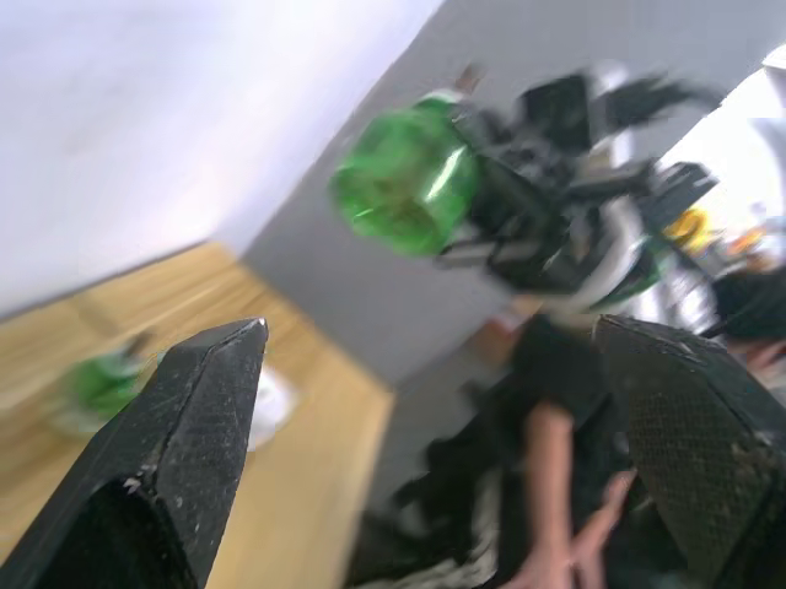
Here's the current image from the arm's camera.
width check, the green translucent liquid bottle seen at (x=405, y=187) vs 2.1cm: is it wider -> Yes
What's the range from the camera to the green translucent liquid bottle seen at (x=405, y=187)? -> Roughly 17.5cm
